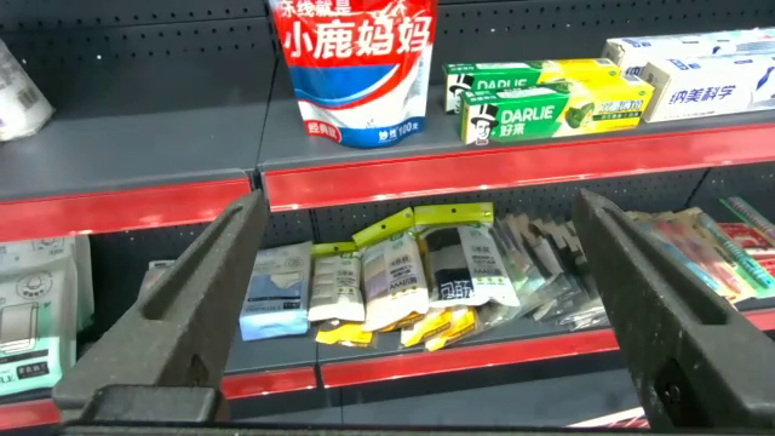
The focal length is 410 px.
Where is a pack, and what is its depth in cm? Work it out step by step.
Location: (356, 42)
Edge pixels: (290, 73), (429, 73)
Size in the image = 429 - 290 = 139 px
True size ≈ 13.0 cm
Depth = focal length * true size / size in the image = 410 * 13.0 / 139 = 38.3 cm
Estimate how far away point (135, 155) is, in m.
0.414
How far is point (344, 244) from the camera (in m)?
0.828
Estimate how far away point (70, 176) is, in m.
0.394
